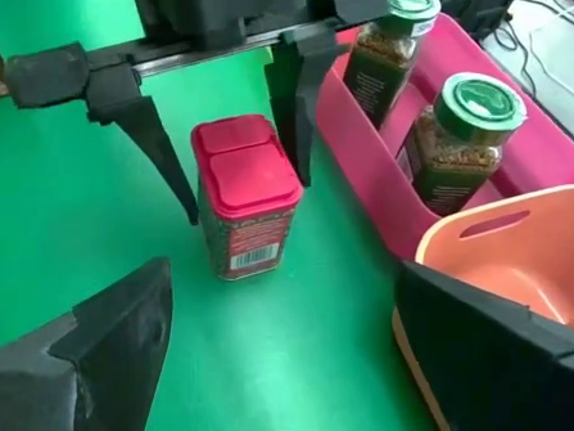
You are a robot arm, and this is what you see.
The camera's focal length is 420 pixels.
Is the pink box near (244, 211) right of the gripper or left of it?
left
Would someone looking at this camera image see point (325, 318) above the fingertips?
no
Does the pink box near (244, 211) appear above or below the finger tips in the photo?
above
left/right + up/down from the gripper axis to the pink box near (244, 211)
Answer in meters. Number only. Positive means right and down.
-0.013, 0.022
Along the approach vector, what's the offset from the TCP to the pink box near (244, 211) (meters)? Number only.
0.100
